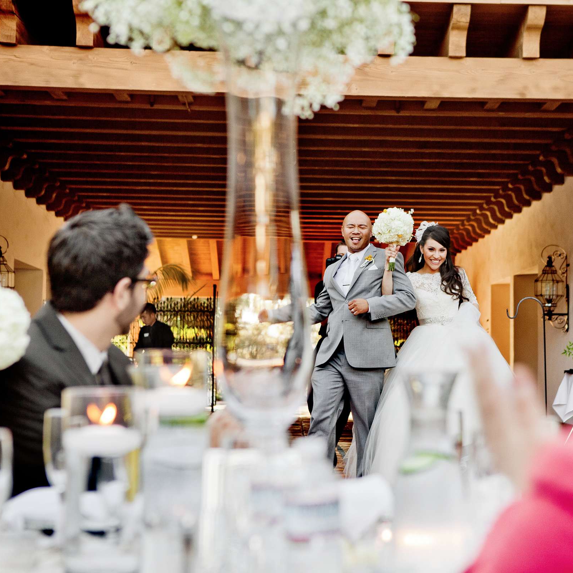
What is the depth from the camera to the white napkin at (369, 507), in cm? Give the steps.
Edge pixels: (357, 477), (357, 539)
Physical span parallel to the image plane ≈ 7.5 cm
Span in pixels = 539 - 477 = 62 px
Focal length ≈ 710 px
Depth = focal length * physical span / span in pixels = 710 * 7.5 / 62 = 85.9 cm
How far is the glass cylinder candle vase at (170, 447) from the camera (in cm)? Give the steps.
Edge pixels: (169, 349), (175, 571)
Physical span parallel to the image plane ≈ 25.0 cm
Span in pixels = sqrt((175 - 169)^2 + (571 - 349)^2) = 222 px
Depth = focal length * physical span / span in pixels = 710 * 25.0 / 222 = 80.0 cm
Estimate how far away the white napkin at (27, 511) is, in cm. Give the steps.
Edge pixels: (2, 509), (60, 508)
Physical span parallel to the image plane ≈ 7.8 cm
Span in pixels = sqrt((60 - 2)^2 + (509 - 508)^2) = 58 px
Depth = focal length * physical span / span in pixels = 710 * 7.8 / 58 = 95.5 cm
